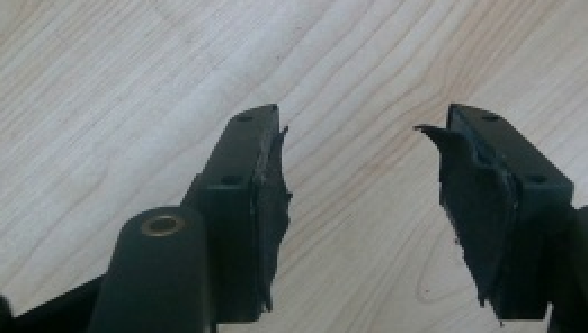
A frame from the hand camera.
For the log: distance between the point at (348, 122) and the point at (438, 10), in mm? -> Approximately 65 mm.
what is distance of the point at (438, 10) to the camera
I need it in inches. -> Depth: 8.3 in.
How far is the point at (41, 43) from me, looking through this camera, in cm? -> About 22.6 cm from the camera.
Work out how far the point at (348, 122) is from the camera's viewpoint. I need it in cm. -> Estimated at 20.8 cm.
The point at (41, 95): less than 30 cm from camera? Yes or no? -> Yes.
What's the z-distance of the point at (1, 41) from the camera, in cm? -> That's 22.8 cm.
